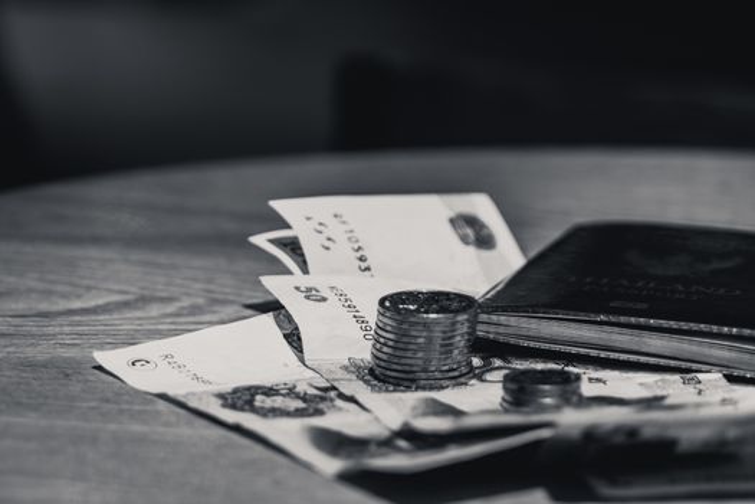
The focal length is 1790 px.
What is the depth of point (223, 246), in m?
0.569
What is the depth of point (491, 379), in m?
0.419
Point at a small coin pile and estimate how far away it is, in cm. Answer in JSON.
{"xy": [424, 339], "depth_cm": 41.3}
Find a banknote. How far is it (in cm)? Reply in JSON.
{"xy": [284, 401], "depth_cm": 40.1}
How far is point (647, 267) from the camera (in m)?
0.479
